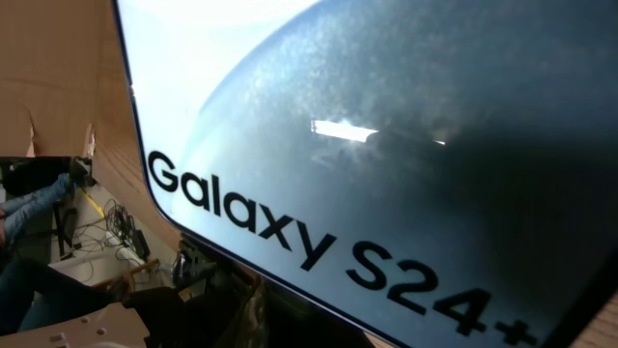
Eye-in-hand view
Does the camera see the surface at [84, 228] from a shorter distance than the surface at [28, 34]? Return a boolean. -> false
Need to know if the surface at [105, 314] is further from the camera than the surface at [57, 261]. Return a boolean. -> false
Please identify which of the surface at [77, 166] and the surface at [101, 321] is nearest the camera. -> the surface at [101, 321]
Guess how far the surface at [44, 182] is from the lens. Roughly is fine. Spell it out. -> two hundred ninety-five centimetres
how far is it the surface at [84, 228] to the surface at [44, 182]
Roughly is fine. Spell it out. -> sixty centimetres
